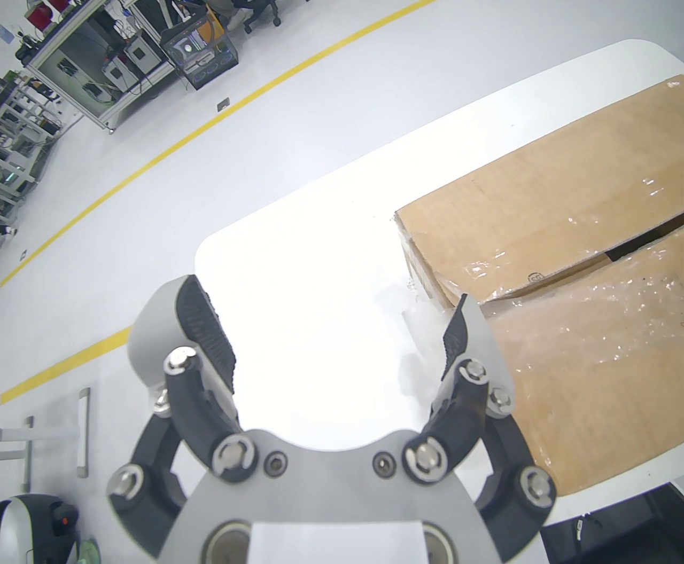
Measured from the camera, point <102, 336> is 154 centimetres away.
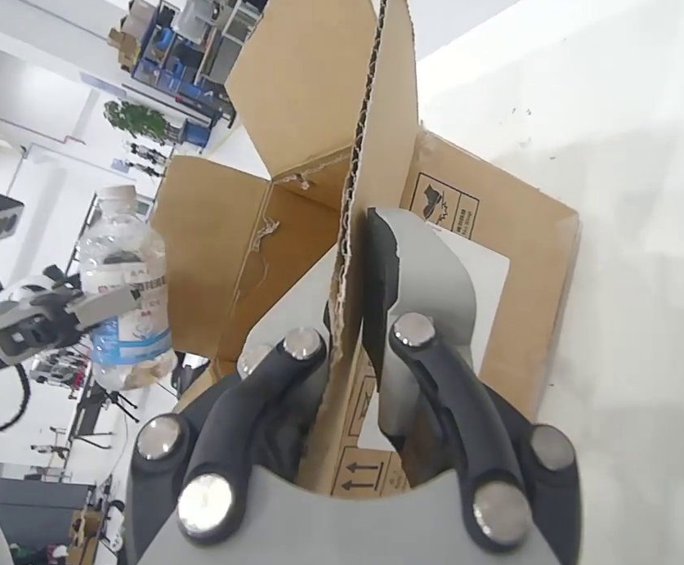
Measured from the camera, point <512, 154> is 36 centimetres away.
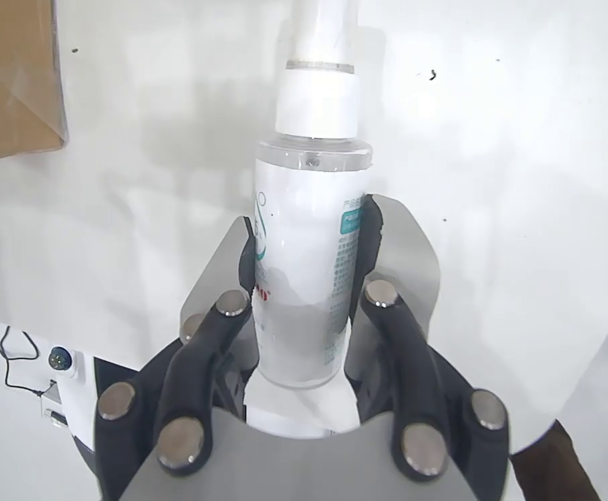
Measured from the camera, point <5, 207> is 18 centimetres away.
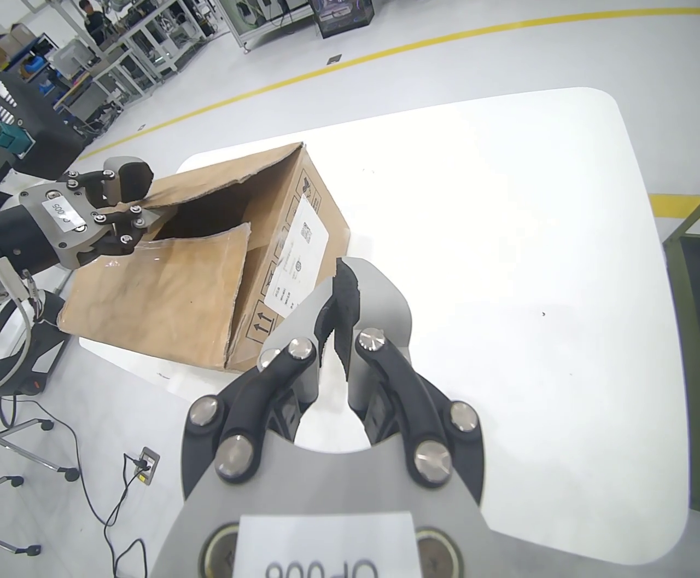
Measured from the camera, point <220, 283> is 22 centimetres away.
